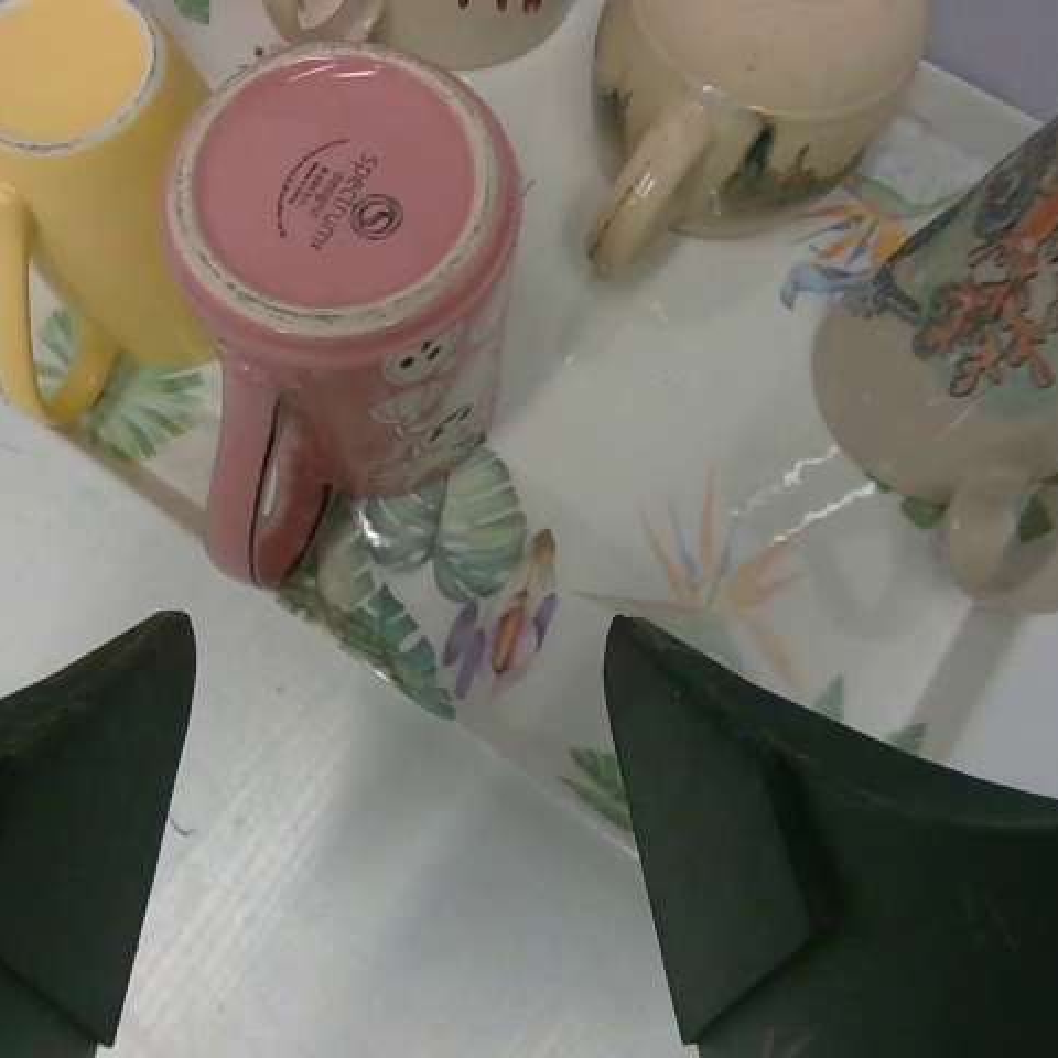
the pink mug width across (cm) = 7
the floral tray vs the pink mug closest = pink mug
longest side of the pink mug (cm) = 13
